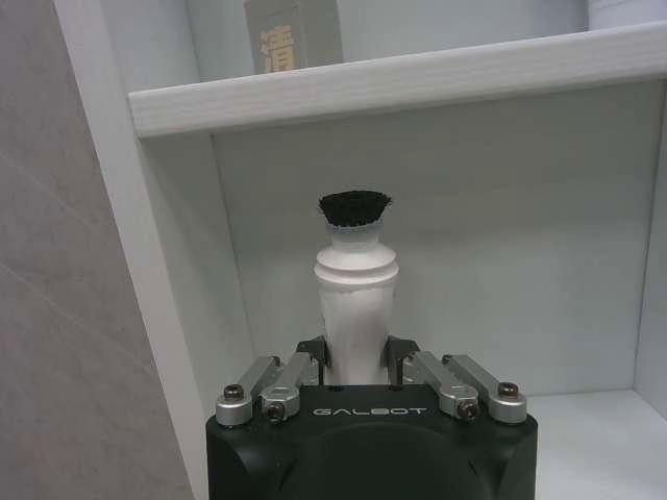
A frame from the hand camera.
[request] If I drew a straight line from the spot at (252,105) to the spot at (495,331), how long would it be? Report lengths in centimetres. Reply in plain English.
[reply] The actual distance between the spot at (252,105) and the spot at (495,331) is close to 21.8 centimetres.
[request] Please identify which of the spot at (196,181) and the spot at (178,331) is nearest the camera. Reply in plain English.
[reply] Of the spot at (196,181) and the spot at (178,331), the one in front from the camera's view is the spot at (178,331).
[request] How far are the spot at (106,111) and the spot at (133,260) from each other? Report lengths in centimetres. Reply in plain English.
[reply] The distance separating the spot at (106,111) and the spot at (133,260) is roughly 5.9 centimetres.
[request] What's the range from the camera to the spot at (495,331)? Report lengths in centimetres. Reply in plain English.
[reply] The distance between the lens and the spot at (495,331) is 28.3 centimetres.
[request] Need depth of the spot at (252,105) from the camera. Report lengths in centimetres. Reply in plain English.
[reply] In camera coordinates, the spot at (252,105) has a depth of 16.1 centimetres.
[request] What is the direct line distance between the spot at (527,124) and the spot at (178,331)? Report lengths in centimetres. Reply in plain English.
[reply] The actual distance between the spot at (527,124) and the spot at (178,331) is close to 22.1 centimetres.
